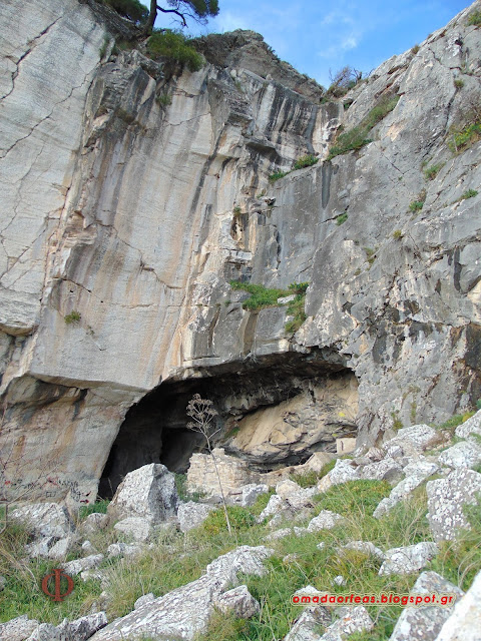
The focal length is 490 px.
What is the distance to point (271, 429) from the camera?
12648 millimetres

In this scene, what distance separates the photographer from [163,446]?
16109mm

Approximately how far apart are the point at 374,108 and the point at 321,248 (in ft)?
15.6

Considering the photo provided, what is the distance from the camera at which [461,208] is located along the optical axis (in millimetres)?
8281

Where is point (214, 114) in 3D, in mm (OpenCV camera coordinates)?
(-747, -6020, 14320)

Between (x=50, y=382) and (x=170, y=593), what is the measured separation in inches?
340

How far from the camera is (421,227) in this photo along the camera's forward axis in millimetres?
8703

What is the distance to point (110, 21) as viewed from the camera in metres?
13.9

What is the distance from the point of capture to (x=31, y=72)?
40.6 ft

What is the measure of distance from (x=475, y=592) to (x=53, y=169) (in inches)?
514

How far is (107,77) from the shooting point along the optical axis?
1278 cm

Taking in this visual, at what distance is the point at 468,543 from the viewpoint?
288cm

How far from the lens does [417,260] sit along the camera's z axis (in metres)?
8.67

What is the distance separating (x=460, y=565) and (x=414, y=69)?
41.9 feet

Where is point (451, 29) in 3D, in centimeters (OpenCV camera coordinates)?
(515, -710, 1195)

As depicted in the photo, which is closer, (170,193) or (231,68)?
(170,193)

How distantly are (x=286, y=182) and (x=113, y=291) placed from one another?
568 centimetres

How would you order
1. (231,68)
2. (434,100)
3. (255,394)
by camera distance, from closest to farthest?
(434,100), (255,394), (231,68)

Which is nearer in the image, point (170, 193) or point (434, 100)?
point (434, 100)

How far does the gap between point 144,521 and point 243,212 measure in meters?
9.43

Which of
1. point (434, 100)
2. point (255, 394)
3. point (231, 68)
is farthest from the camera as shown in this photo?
point (231, 68)

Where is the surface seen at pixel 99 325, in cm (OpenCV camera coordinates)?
(-353, 11, 1227)

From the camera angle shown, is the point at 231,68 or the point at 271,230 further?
the point at 231,68
